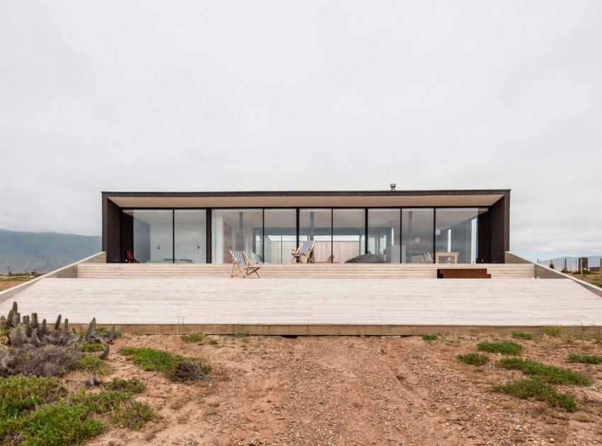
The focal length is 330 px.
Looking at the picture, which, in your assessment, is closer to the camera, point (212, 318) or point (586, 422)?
point (586, 422)

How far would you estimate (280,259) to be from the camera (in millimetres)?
15203

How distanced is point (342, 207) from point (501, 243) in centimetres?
659

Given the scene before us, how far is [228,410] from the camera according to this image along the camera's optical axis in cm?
296

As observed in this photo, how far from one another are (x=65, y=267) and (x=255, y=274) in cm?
603

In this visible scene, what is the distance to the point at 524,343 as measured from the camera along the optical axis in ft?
16.9

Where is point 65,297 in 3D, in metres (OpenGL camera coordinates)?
(-5.30, -1.68, -7.42)

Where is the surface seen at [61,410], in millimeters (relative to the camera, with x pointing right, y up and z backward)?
(-1947, -1526, -2684)

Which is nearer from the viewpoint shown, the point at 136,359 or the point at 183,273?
the point at 136,359

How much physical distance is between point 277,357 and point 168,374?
1.46m

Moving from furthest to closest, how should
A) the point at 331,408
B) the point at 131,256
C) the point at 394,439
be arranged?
the point at 131,256, the point at 331,408, the point at 394,439

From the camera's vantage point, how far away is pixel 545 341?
526 cm

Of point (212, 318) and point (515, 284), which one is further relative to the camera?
point (515, 284)

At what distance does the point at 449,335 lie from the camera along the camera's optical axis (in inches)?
222

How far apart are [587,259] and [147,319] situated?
22478mm

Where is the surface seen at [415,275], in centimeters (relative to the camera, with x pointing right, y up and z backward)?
(393, -181, -1132)

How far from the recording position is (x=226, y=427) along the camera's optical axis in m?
2.68

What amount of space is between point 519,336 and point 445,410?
3.39 metres

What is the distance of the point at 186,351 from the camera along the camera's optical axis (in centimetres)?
475

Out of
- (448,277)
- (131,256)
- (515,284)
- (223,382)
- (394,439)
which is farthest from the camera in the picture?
(131,256)

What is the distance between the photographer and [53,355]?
12.2 feet

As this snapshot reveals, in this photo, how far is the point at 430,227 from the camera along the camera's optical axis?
14.8 m

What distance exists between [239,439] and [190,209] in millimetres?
13470
